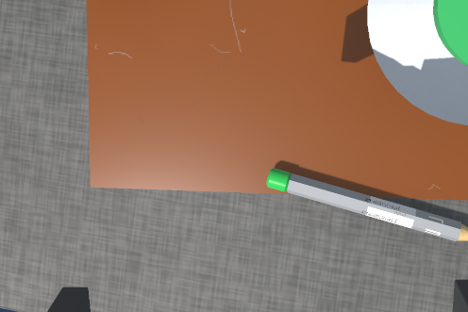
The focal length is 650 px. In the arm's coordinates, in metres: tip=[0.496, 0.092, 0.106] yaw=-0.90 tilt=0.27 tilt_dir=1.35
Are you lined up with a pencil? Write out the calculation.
Pencil: at (371, 206)
Spot straight below the gripper: (318, 201)
Gap right in the picture ≈ 0.024 m
Gap up in the picture ≈ 0.000 m
Picture right, in the arm's axes = (cos(yaw), sin(yaw)) = (cos(-0.90), sin(-0.90)) = (0.622, -0.783)
Picture up, in the arm's axes = (-sin(yaw), cos(yaw)) = (0.783, 0.622)
Move = gap right × picture right + gap up × picture up = 0.024 × (0.622, -0.783) + 0.000 × (0.783, 0.622) = (0.015, -0.019) m
Target = tip + move = (0.496, 0.092) + (0.015, -0.019) = (0.511, 0.073) m
Distance to move = √(0.015² + (-0.019)²) = 0.024 m
Lined up (within 0.02 m)? 0.024 ≥ 0.02, so no
